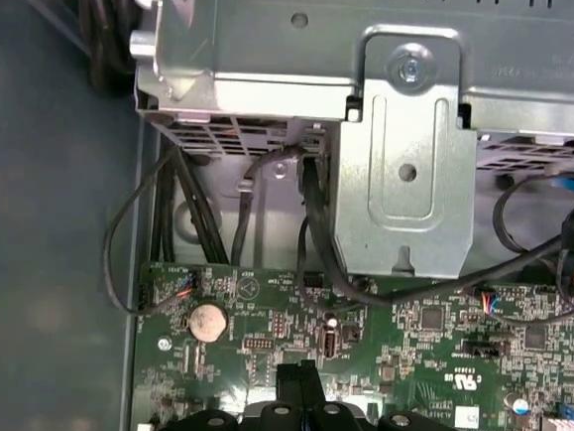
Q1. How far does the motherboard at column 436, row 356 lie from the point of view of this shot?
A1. About 22 centimeters.

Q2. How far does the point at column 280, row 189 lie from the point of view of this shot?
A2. About 23 centimeters.

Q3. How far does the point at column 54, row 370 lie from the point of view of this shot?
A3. About 14 centimeters.

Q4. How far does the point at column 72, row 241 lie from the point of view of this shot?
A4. About 15 centimeters.

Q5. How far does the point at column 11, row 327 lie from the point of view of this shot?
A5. About 11 centimeters.

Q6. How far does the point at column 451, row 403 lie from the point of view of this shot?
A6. About 22 centimeters.

